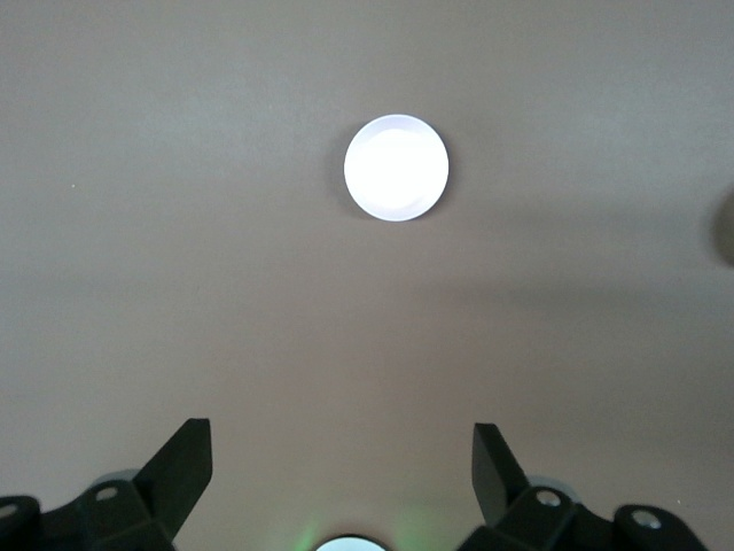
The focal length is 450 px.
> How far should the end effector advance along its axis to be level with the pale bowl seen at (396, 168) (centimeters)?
About 40.5 centimeters.
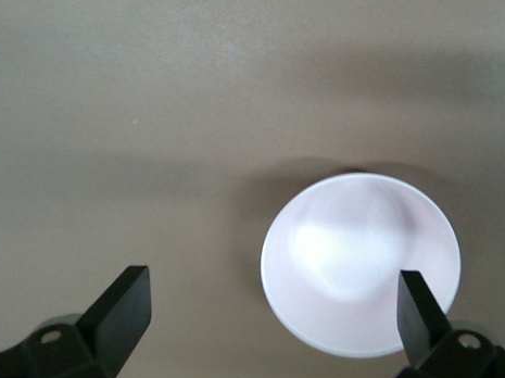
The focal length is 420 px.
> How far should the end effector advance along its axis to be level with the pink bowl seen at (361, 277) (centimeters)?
About 13.0 centimeters.
